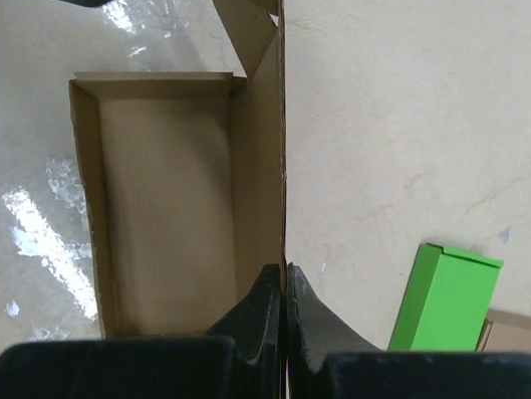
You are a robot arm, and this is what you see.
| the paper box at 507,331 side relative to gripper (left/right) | right |
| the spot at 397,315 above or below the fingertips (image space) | below |
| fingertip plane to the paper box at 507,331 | 9 centimetres |
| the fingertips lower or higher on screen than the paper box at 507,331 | higher |
